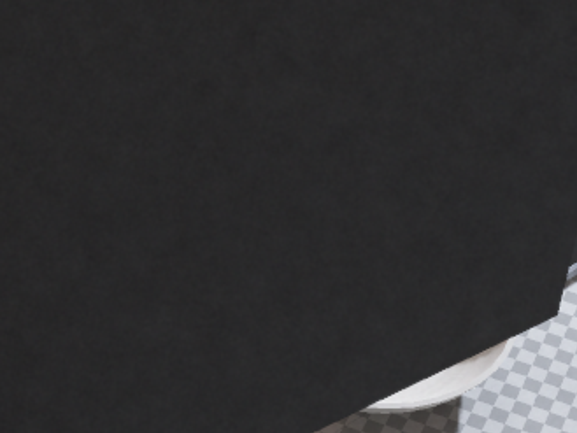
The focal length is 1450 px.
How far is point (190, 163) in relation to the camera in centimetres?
39.6

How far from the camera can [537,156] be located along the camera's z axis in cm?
48.8

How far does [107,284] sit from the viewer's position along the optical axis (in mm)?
406

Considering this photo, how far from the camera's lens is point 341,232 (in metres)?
0.45

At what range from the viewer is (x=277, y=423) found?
1.622 ft
